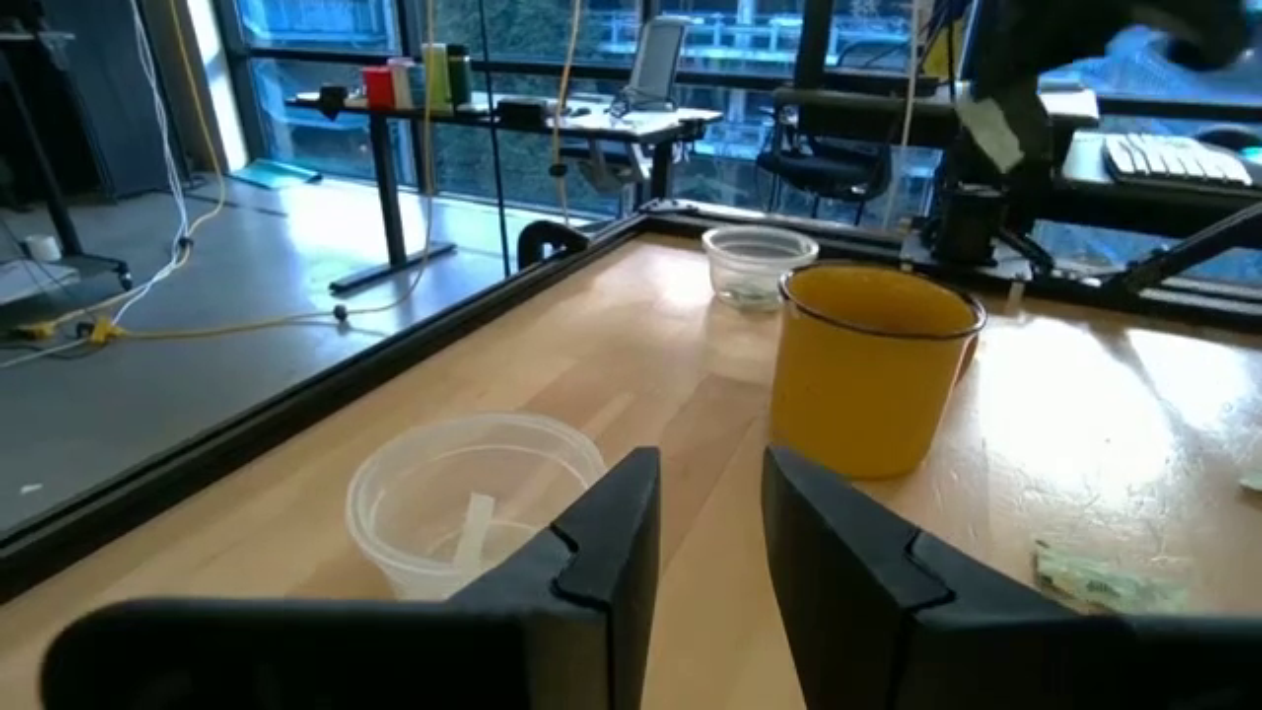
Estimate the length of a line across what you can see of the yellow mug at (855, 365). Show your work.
Physical size ≈ 9.5 cm
Opposite edges: (780, 337), (946, 400)
Size in the image = √((946 − 780)² + (400 − 337)²) = 178 px
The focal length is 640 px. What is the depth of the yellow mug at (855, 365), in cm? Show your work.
Distance from the camera = focal length × physical size / size in the image = 640 × 9.5 / 178 = 34.2 cm
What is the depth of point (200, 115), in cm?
392.5
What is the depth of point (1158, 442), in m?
0.416
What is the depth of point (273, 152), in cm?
437.5
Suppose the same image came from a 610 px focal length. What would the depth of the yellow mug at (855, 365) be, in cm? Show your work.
Distance from the camera = focal length × physical size / size in the image = 610 × 9.5 / 178 = 32.6 cm
